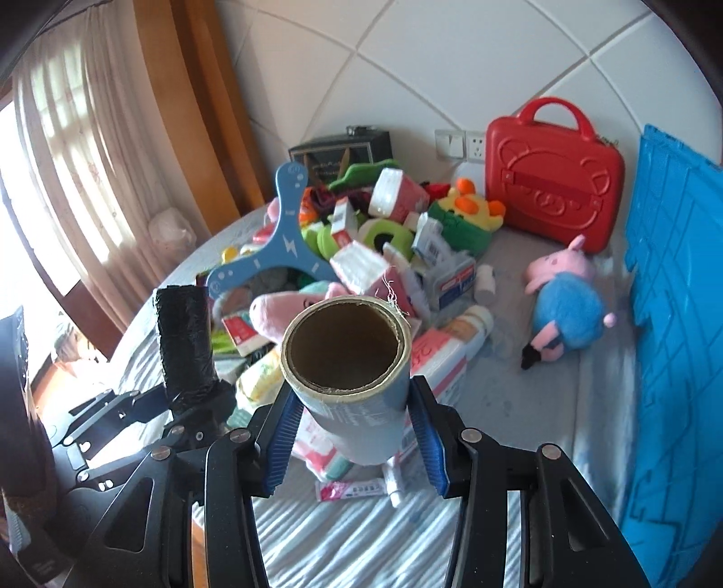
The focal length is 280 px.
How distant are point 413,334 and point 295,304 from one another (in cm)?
14.9

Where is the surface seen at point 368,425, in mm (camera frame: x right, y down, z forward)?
(5, 44, 100)

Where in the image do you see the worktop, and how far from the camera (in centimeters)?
(533, 398), 26.8 centimeters

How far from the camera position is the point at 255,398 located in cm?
28.7

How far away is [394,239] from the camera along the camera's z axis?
1.301ft

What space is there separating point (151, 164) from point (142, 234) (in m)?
0.43

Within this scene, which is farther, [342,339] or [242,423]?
[242,423]

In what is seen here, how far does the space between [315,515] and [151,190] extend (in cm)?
179.9

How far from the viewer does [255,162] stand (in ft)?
2.72

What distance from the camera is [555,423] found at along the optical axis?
23.8cm

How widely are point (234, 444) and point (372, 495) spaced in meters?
0.23

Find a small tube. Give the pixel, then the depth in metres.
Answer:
(353, 489), 0.239 metres

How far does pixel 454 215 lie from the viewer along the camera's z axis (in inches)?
16.70

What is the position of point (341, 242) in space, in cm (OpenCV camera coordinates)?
(-2.0, -9.3, 38.3)

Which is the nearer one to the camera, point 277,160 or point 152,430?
point 152,430

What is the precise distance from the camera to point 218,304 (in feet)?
1.30

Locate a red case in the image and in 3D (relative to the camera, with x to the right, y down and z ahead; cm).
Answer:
(556, 177), at (35.8, -23.5, 36.1)

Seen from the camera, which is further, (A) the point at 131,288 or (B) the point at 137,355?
(A) the point at 131,288

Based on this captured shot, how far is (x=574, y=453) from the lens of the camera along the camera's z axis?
0.664 ft

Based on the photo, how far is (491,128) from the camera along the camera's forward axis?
1.323 ft
